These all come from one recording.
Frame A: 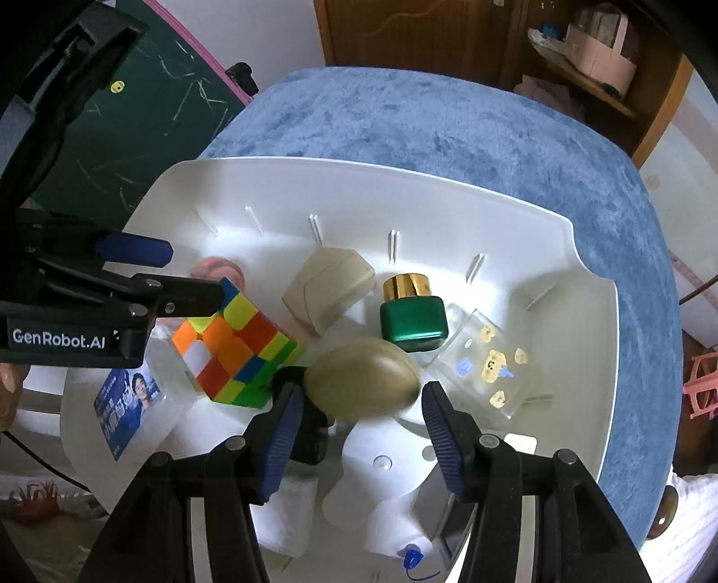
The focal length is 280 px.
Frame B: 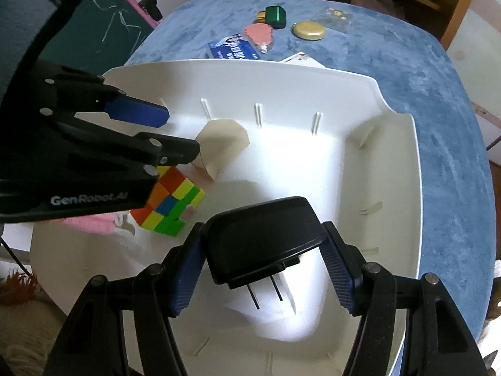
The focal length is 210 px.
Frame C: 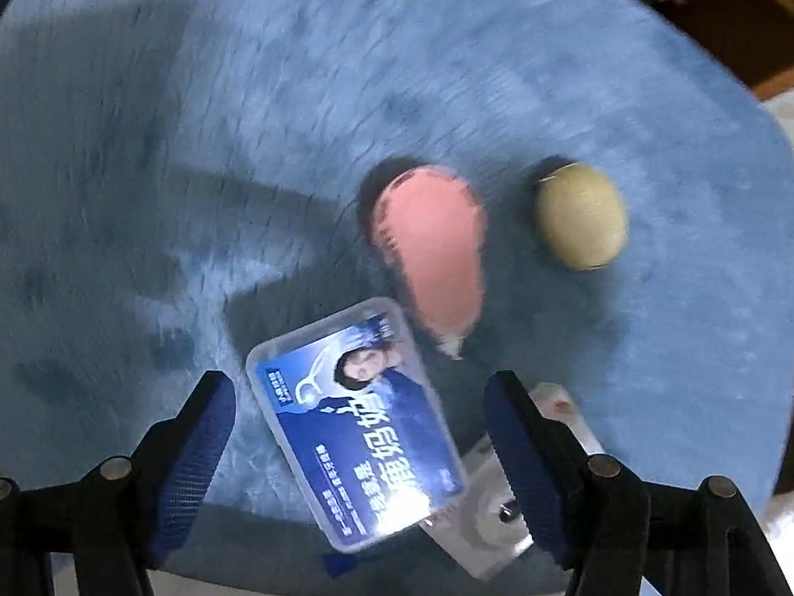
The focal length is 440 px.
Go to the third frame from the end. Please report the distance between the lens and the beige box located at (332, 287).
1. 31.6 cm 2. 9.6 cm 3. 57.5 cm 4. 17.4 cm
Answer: 4.
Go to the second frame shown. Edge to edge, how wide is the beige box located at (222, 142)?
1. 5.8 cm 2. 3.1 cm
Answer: 1.
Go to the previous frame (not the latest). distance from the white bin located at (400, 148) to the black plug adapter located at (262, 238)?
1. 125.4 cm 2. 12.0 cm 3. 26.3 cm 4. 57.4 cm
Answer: 2.
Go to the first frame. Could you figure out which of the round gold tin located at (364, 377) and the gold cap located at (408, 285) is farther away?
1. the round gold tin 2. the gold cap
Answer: 2.
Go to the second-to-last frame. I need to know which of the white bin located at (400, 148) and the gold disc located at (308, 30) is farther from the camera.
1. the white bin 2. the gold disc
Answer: 2.
